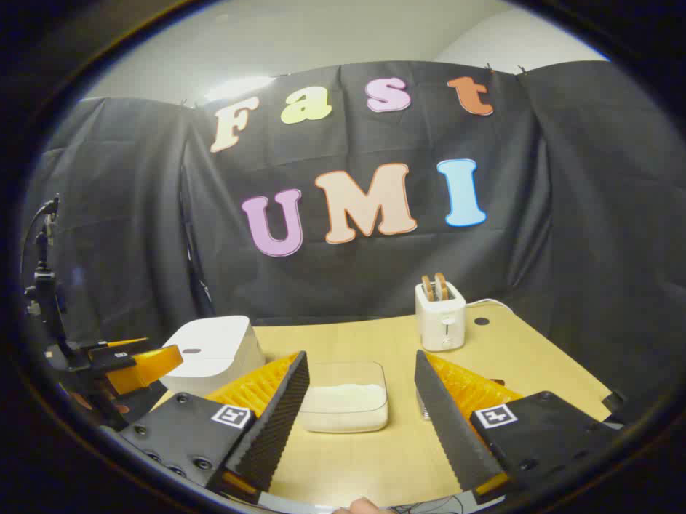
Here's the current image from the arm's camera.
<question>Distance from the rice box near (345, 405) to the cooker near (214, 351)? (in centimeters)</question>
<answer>32.3 cm</answer>
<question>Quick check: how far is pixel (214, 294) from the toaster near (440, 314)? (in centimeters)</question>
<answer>92.8 cm</answer>
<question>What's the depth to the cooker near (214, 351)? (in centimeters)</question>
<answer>42.3 cm</answer>
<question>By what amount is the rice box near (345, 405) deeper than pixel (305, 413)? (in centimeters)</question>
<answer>8.9 cm</answer>
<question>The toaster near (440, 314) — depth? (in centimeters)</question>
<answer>56.6 cm</answer>
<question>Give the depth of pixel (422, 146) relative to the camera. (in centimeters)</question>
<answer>83.6 cm</answer>
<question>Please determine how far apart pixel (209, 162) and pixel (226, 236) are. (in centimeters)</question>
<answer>41.0 cm</answer>
